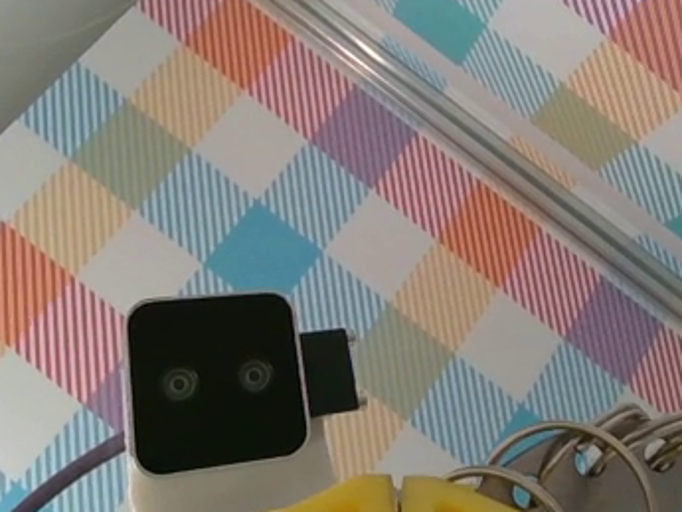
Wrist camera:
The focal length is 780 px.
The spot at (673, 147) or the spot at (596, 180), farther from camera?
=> It would be the spot at (596, 180).
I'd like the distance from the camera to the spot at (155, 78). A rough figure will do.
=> Estimated at 83cm.
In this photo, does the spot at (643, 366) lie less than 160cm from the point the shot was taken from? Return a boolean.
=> True
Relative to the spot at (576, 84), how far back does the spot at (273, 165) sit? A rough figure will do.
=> by 14cm
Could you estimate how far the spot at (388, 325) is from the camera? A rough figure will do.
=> That's 81cm.
